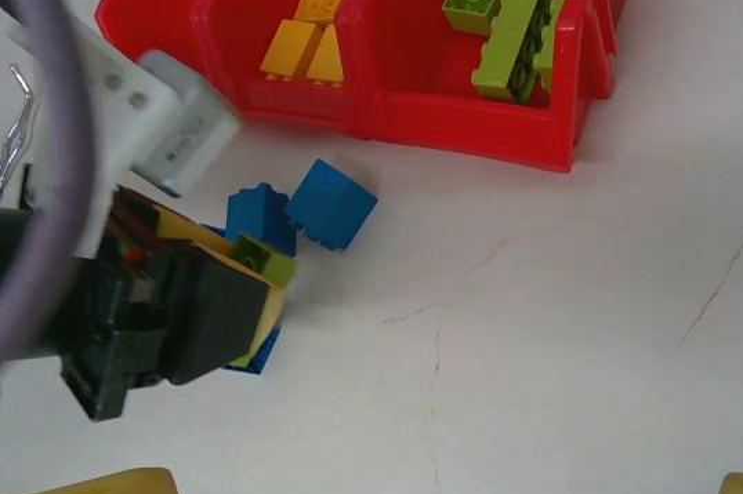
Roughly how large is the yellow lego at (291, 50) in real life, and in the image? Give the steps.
Physical size: about 4.0 cm
Edges: (280, 76), (304, 22)
Apparent size = sqrt((304 - 280)^2 + (76 - 22)^2) = 59 px
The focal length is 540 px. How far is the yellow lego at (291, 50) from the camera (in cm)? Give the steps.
Distance from the camera = focal length * physical size / apparent size = 540 * 4.0 / 59 = 36.6 cm
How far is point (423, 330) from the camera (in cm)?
30.2
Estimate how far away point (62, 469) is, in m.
0.41
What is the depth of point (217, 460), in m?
0.34
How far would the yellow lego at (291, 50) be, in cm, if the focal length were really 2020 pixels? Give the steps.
Distance from the camera = focal length * physical size / apparent size = 2020 * 4.0 / 59 = 136.9 cm
